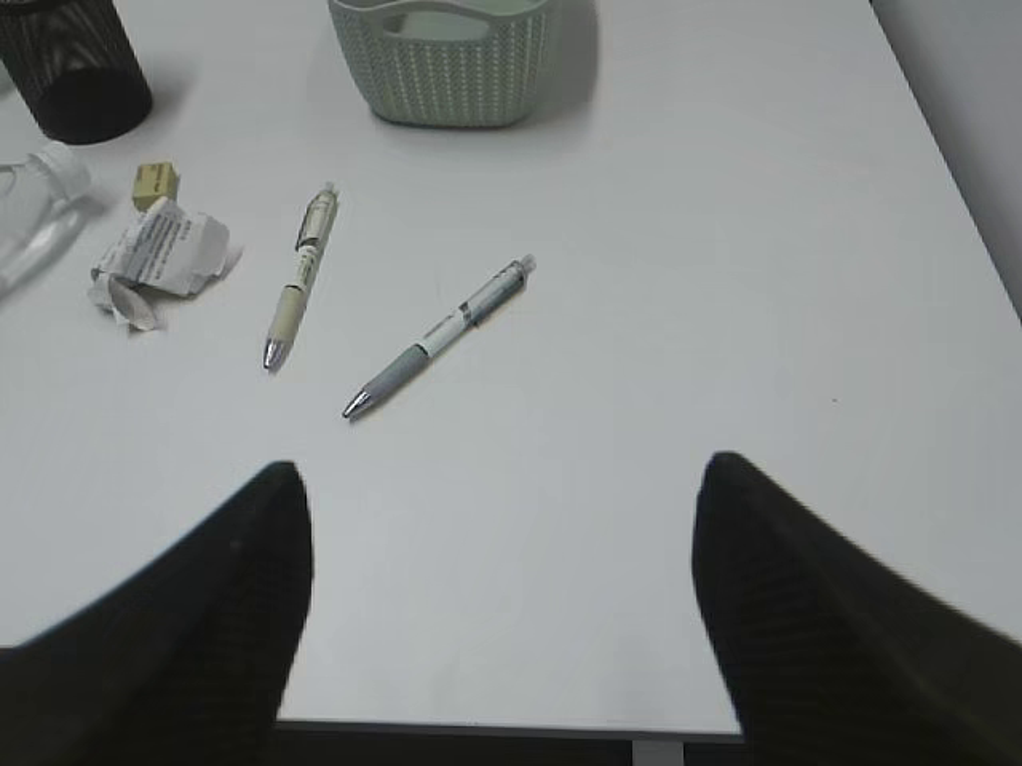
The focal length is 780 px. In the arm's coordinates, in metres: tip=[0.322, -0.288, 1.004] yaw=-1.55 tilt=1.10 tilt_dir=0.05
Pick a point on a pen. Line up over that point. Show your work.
Pen: at (508, 283)
Going straight down, the gripper lands: below the image
Offset right in the image ~ -0.003 m
Offset up in the image ~ 0.246 m
Image right, in the arm's axes = (cos(yaw), sin(yaw)) = (cos(-1.55), sin(-1.55)) = (0.021, -1.000)
Image up, in the arm's axes = (-sin(yaw), cos(yaw)) = (1.000, 0.021)
Move = offset right * image right + offset up * image up = -0.003 * (0.021, -1.000) + 0.246 * (1.000, 0.021) = (0.246, 0.008) m
Goal = tip + move = (0.322, -0.288) + (0.246, 0.008) = (0.568, -0.280) m
Distance to move = sqrt(0.246**2 + 0.008**2) = 0.246 m
Lined up already (within 0.02 m)? 0.246 >= 0.02, so no
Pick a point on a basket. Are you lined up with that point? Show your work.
Basket: at (431, 63)
Going straight down, the gripper lands: below the image
Offset right in the image ~ -0.046 m
Offset up in the image ~ 0.385 m
Image right, in the arm's axes = (cos(yaw), sin(yaw)) = (cos(-1.55), sin(-1.55)) = (0.021, -1.000)
Image up, in the arm's axes = (-sin(yaw), cos(yaw)) = (1.000, 0.021)
Move = offset right * image right + offset up * image up = -0.046 * (0.021, -1.000) + 0.385 * (1.000, 0.021) = (0.384, 0.054) m
Goal = tip + move = (0.322, -0.288) + (0.384, 0.054) = (0.706, -0.234) m
Distance to move = sqrt(0.384**2 + 0.054**2) = 0.388 m
Lined up (within 0.02 m)? 0.388 >= 0.02, so no
